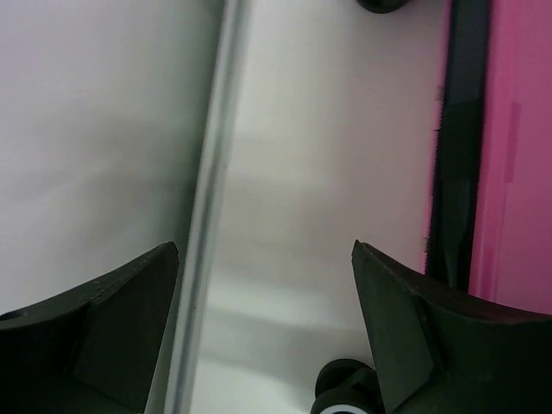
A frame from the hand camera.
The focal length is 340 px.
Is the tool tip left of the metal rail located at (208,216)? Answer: no
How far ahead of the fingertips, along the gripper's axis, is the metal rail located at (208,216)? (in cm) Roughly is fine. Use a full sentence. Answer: The axial distance from the jaws to the metal rail located at (208,216) is 11 cm.
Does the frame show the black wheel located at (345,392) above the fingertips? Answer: No.
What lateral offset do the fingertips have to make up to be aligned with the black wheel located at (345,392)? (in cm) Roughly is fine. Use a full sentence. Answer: To line the gripper up with the black wheel located at (345,392), it needs to move 5 cm right.
